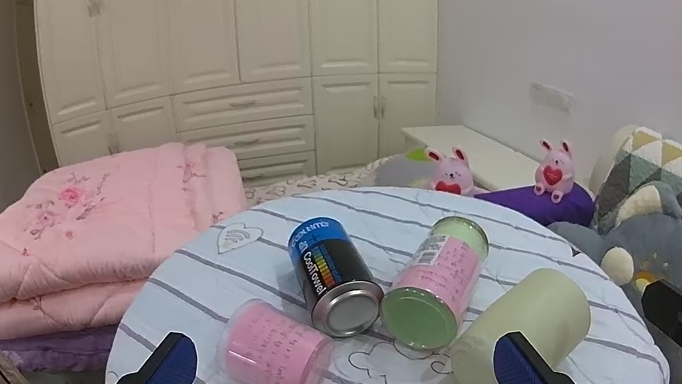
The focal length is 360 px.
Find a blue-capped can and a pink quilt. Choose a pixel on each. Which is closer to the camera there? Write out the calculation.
Blue-capped can: at (342, 294), depth ~ 28.7 cm
Pink quilt: at (63, 262), depth ~ 66.2 cm
Depths: 28.7 < 66.2
Answer: blue-capped can
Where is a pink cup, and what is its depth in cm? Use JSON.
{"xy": [270, 352], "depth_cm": 23.4}
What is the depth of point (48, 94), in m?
1.424
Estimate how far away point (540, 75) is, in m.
1.271
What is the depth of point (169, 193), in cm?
101.8
